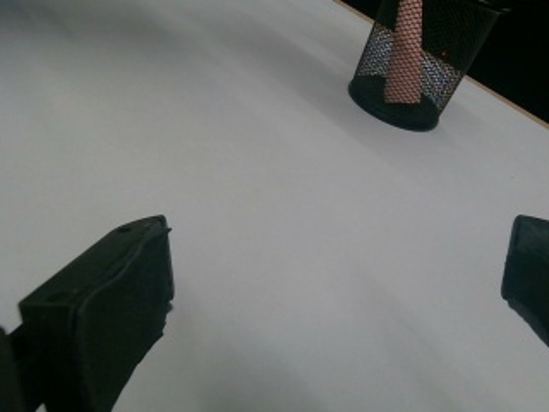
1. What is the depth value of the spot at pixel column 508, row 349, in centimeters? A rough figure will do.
approx. 16cm
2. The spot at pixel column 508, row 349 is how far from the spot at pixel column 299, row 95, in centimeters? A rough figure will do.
approx. 21cm
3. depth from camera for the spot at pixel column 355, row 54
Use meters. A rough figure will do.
approx. 0.40m
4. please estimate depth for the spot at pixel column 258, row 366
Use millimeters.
approx. 128mm
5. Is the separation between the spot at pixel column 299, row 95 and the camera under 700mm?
yes
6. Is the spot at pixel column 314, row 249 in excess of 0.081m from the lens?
yes
